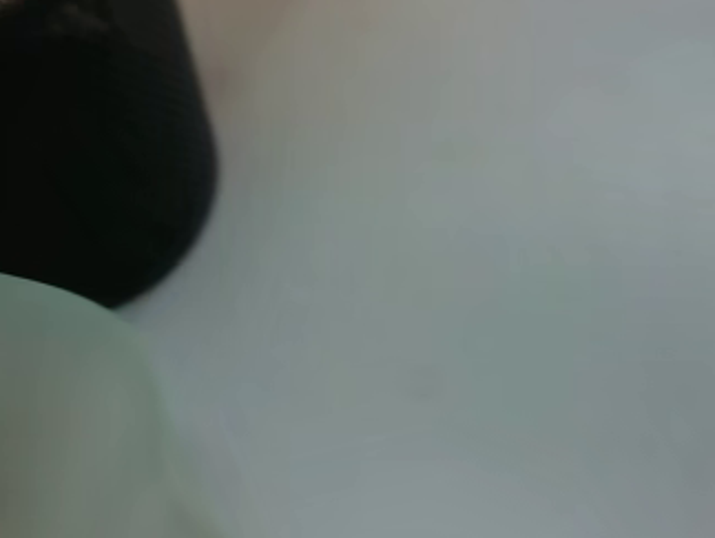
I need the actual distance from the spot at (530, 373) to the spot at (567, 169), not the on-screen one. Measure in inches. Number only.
2.0
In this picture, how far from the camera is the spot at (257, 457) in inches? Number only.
11.3
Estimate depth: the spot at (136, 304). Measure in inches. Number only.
12.0
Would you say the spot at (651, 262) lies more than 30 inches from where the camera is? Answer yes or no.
no
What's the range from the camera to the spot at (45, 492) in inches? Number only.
10.1
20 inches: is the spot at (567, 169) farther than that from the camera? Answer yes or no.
no
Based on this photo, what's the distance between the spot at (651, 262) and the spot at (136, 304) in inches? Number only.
4.6
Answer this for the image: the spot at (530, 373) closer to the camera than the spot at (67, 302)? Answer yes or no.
no
